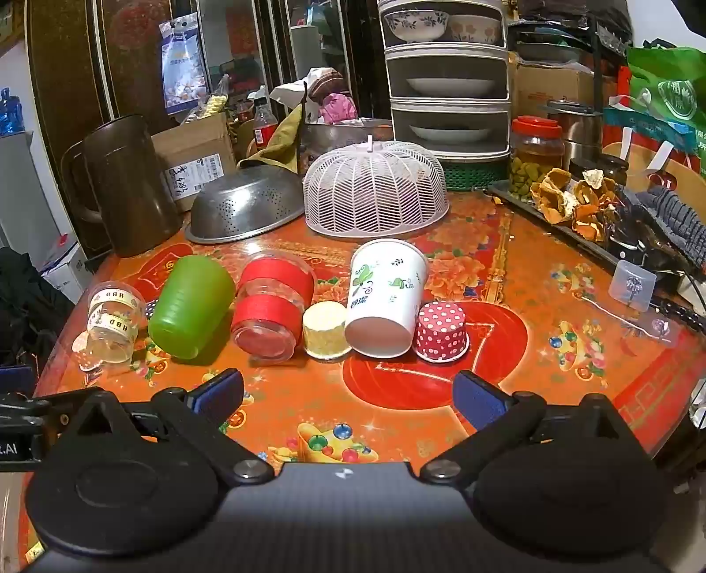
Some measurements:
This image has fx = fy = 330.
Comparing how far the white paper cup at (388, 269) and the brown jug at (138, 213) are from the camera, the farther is the brown jug.
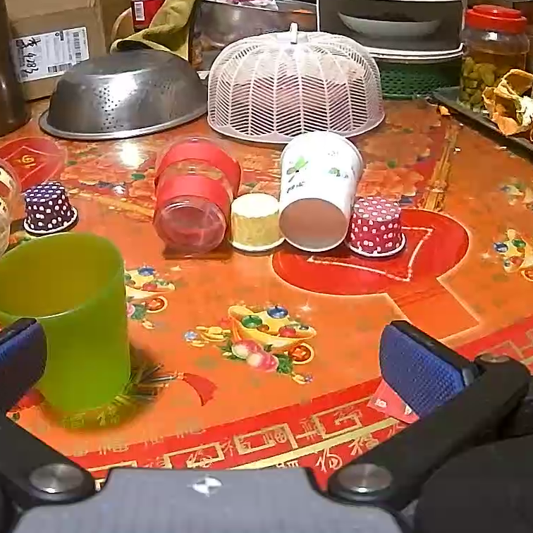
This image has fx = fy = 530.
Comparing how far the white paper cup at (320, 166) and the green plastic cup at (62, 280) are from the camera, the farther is the white paper cup.
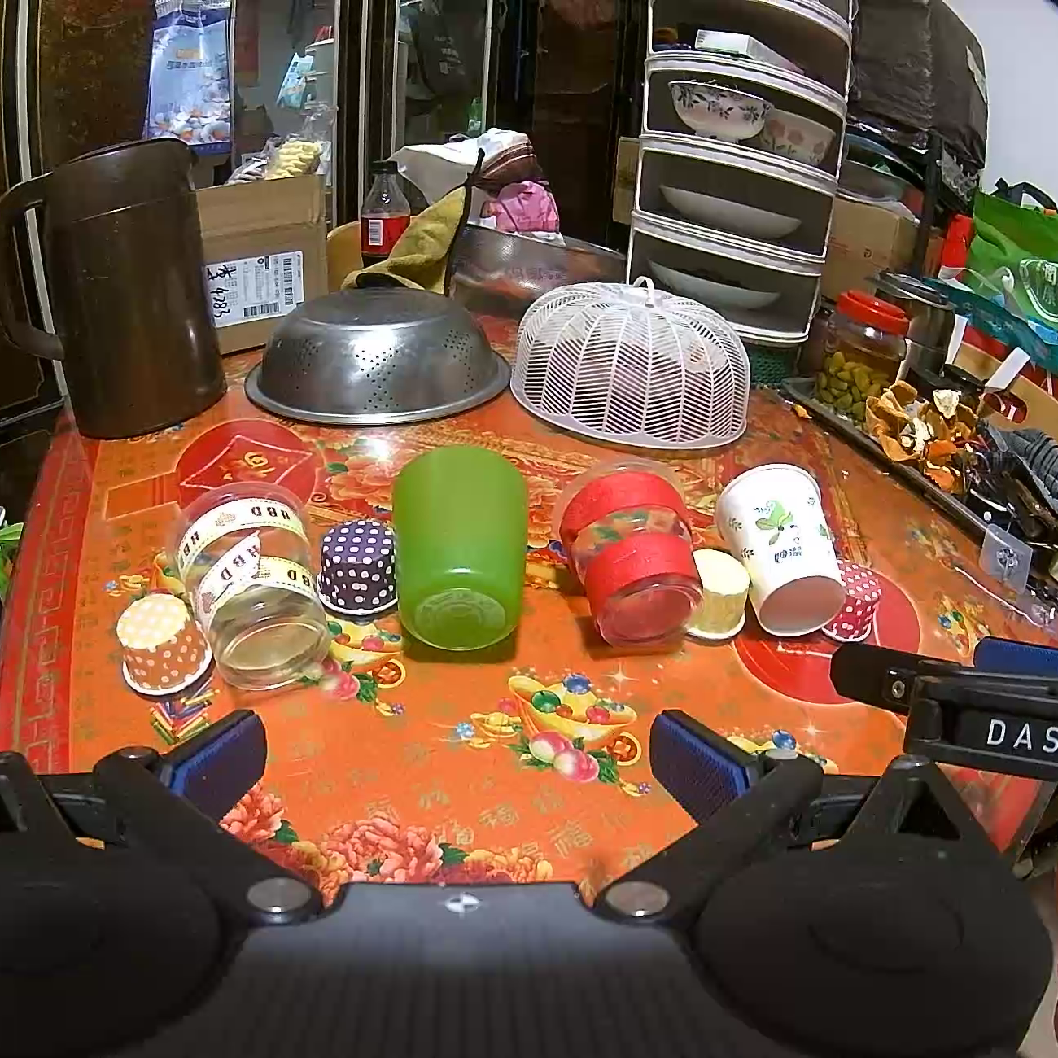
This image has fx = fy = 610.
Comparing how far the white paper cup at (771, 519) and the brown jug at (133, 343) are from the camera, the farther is the brown jug.
